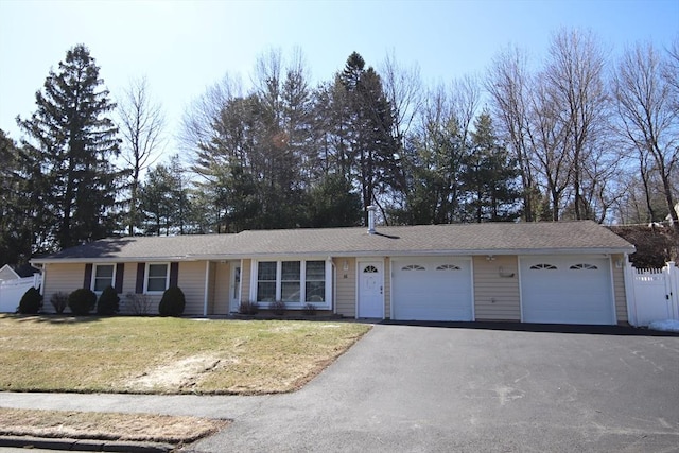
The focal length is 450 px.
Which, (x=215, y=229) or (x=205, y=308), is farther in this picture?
(x=215, y=229)

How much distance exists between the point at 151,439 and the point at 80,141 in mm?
32241

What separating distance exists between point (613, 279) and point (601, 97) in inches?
615

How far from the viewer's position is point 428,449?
4570 millimetres

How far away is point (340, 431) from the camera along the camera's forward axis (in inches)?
203

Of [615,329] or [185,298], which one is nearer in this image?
[615,329]

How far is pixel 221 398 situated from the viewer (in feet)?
21.9

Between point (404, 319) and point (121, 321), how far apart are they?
958 cm

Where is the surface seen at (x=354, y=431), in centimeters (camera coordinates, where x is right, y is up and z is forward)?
(18, -235, 514)

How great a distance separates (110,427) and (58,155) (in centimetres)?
3164

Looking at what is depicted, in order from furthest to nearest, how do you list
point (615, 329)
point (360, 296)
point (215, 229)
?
point (215, 229) → point (360, 296) → point (615, 329)

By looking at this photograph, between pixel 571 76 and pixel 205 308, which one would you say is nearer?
pixel 205 308

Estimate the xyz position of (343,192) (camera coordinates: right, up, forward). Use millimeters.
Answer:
(237, 2170, 28625)

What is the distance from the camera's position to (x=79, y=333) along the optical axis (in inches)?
500

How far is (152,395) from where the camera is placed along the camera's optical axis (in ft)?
22.9

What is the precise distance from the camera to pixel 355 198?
29.3 m

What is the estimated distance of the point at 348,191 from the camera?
29.2 meters

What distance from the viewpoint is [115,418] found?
5.73 metres

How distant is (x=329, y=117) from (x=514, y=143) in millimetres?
12651

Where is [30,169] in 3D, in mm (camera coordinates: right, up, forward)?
(-21027, 3895, 30453)

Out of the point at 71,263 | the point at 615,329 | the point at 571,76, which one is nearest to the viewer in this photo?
the point at 615,329

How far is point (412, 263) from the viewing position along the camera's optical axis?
1588 centimetres

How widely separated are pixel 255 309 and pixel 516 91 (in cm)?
2202
